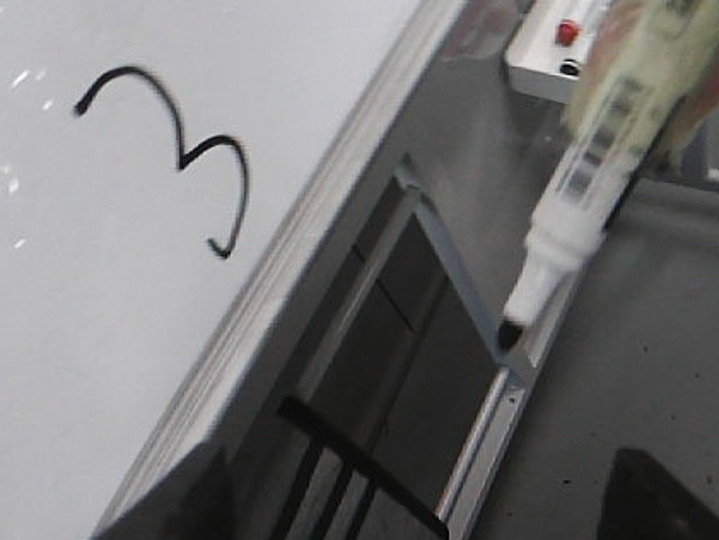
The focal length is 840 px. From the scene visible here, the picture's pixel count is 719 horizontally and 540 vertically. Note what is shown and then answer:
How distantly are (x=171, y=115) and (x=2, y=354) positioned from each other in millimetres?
101

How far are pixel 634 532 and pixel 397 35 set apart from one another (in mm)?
300

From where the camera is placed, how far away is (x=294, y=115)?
0.340 m

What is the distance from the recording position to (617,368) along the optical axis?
3.675 ft

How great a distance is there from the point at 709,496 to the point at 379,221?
2.468 feet

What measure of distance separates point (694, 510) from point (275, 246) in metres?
0.252

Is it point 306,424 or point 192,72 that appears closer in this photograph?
point 192,72

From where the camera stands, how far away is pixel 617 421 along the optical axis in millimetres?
1084

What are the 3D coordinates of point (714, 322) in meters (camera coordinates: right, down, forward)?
(0.478, 0.070, 1.108)

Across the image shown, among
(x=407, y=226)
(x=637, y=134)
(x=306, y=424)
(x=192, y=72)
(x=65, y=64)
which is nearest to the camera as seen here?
(x=637, y=134)

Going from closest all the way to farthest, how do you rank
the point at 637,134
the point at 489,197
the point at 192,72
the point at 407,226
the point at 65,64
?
the point at 637,134 < the point at 65,64 < the point at 192,72 < the point at 407,226 < the point at 489,197

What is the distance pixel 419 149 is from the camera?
0.452m

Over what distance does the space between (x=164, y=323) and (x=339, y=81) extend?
0.122 m

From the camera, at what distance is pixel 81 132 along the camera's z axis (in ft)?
0.985

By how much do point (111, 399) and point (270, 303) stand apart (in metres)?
0.066

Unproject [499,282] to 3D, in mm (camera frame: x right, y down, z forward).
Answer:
(102, 9, 609)

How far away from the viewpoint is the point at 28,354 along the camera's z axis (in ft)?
0.944

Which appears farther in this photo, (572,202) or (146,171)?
(146,171)

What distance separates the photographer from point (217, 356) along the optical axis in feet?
1.041

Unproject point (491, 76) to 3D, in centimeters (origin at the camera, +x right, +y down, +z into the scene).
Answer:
(8.1, -12.0, 51.6)

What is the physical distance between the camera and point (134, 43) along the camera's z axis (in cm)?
31.1

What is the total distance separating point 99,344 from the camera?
29.9cm

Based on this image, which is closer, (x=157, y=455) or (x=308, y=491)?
(x=157, y=455)
